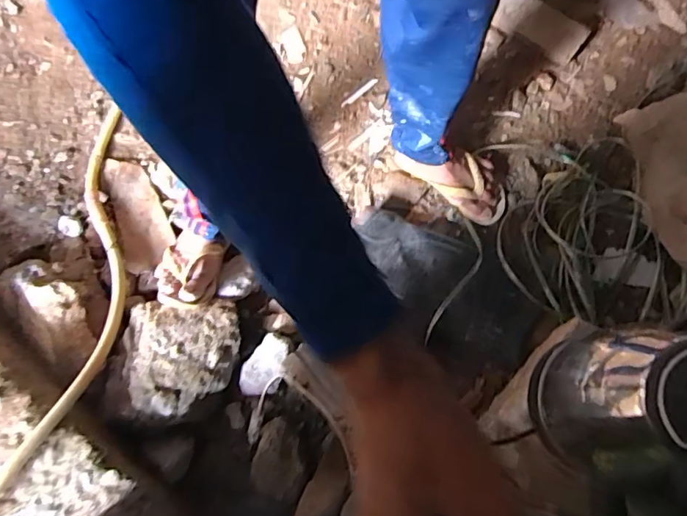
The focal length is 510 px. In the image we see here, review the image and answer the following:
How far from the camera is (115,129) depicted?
112.2cm

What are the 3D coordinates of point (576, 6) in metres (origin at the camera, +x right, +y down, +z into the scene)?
(0.519, -0.559, 1.137)

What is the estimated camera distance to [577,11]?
1.131 meters

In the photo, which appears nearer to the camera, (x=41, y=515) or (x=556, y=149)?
(x=41, y=515)

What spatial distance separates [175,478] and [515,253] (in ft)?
2.316

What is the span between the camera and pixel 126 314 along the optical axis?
94.2 cm

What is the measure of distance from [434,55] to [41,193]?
0.862 meters

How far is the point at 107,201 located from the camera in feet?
3.518

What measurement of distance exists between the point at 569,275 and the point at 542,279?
47 millimetres

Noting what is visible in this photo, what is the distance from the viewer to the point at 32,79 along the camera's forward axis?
3.830 ft

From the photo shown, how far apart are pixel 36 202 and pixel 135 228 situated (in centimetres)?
22.3

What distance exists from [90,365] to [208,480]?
0.271m

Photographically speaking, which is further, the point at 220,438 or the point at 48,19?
the point at 48,19

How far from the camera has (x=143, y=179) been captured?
1.093 m

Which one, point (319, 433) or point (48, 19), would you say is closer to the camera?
point (319, 433)

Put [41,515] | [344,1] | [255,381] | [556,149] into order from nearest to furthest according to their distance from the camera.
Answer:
[41,515]
[255,381]
[556,149]
[344,1]

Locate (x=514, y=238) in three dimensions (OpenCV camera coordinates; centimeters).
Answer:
(32.0, -3.6, 95.9)

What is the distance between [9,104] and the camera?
1.152 metres

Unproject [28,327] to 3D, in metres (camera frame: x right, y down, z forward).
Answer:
(-0.585, 0.129, 0.963)

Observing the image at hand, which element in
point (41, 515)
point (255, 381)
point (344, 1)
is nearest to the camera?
point (41, 515)

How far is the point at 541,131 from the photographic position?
104.5 cm

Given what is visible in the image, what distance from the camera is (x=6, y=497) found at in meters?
0.755

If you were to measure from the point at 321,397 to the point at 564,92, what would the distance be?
79.7 cm
